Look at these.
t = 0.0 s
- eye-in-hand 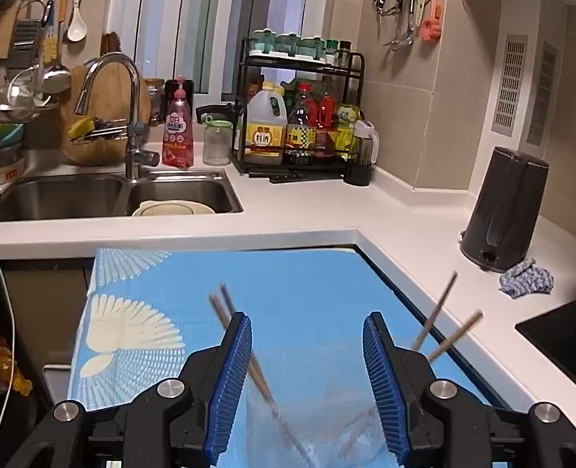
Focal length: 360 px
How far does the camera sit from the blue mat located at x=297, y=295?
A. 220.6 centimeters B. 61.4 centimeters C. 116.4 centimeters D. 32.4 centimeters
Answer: B.
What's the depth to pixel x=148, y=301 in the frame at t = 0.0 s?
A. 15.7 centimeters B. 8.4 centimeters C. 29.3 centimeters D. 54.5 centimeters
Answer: D.
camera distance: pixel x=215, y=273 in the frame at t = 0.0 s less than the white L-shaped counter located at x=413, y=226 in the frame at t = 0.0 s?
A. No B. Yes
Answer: B.
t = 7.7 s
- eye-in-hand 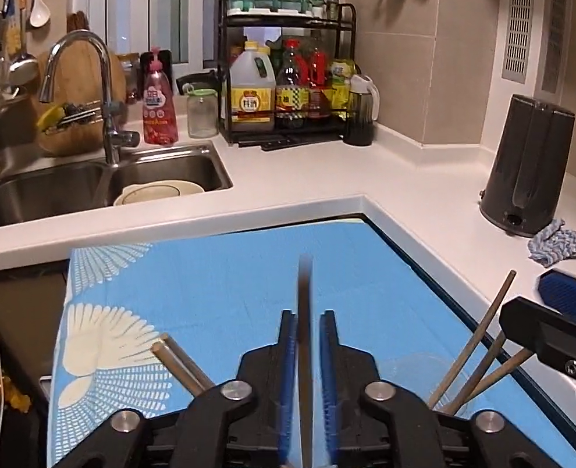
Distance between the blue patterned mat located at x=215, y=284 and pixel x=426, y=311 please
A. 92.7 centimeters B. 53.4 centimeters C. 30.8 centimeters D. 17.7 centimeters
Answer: C.
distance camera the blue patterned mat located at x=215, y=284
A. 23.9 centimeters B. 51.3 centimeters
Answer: B.
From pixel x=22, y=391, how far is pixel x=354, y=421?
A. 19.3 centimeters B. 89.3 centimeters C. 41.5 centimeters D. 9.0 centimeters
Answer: B.
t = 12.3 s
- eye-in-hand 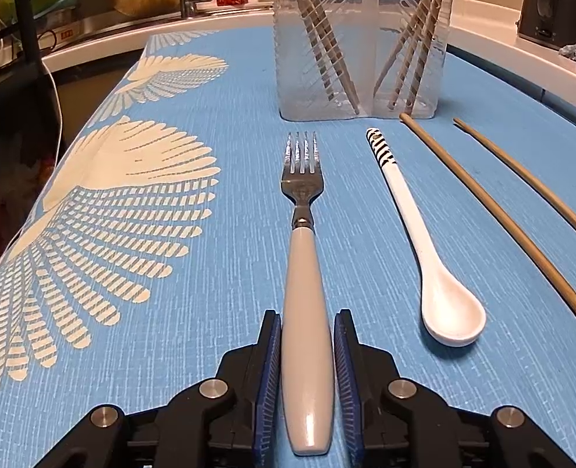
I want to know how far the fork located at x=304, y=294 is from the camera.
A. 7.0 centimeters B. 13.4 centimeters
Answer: B.
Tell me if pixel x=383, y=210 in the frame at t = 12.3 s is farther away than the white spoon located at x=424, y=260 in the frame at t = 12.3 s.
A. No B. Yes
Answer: B.
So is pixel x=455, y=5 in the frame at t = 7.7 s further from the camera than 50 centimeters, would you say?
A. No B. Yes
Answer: B.
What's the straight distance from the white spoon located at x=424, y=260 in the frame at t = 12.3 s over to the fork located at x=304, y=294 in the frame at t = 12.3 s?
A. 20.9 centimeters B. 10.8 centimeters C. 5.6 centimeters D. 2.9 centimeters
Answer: C.
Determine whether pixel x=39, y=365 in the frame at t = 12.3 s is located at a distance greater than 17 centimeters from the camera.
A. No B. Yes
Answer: A.
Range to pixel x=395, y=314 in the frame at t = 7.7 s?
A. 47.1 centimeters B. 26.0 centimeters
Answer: A.
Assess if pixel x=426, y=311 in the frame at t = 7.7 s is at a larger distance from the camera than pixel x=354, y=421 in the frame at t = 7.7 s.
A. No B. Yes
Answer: B.
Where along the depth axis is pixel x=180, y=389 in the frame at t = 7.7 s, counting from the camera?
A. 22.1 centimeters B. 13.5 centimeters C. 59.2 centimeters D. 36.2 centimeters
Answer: D.
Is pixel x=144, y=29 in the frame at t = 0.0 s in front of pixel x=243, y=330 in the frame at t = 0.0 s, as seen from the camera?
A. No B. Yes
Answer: A.
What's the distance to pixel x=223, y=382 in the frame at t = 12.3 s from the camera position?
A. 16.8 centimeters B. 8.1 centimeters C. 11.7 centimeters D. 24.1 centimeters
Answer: B.
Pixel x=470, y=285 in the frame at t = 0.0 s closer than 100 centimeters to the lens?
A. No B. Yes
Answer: B.
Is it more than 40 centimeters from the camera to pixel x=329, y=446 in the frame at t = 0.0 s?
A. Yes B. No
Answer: B.
